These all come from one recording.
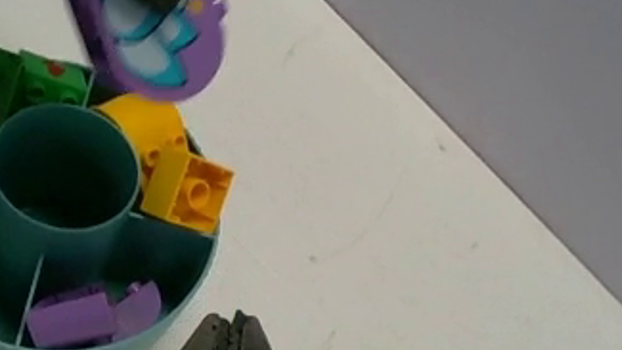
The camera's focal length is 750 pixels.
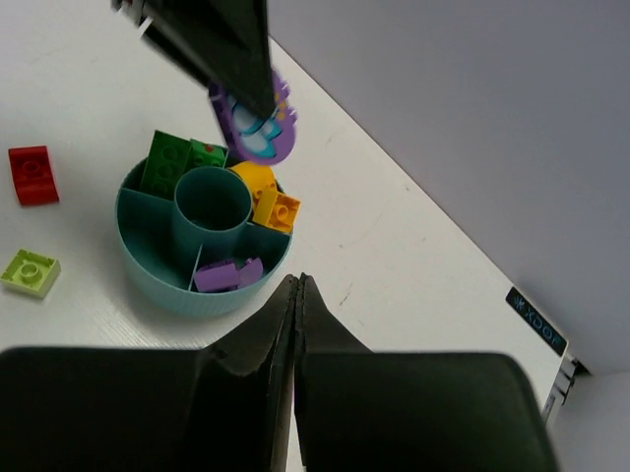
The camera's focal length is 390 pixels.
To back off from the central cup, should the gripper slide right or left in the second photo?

right

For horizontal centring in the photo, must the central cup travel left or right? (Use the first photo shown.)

right

